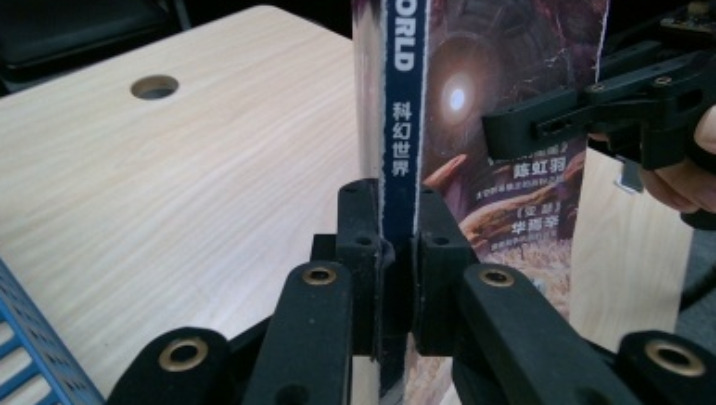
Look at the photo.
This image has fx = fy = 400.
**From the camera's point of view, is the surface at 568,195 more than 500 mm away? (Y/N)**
N

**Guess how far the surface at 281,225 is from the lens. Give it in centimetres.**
32.5 cm

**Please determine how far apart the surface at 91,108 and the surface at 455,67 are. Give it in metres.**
0.387 m

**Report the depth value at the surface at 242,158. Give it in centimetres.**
37.2 cm

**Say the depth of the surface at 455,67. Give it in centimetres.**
17.2 cm

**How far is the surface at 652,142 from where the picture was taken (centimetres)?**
18.0 cm

